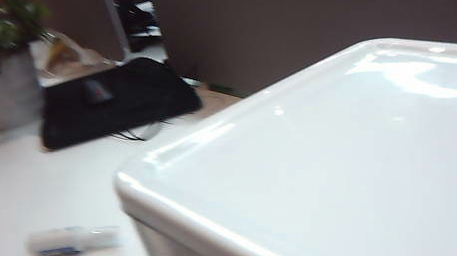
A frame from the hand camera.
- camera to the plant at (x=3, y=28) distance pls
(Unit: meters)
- Looks like 0.807 meters.
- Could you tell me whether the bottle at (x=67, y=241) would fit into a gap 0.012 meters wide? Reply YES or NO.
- NO
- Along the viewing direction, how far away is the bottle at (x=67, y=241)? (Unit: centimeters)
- Around 52.5 centimeters.
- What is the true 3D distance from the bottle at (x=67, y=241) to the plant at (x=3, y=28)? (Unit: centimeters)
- About 50.9 centimeters.
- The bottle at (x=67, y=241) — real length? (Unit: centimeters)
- Approximately 10.2 centimeters.
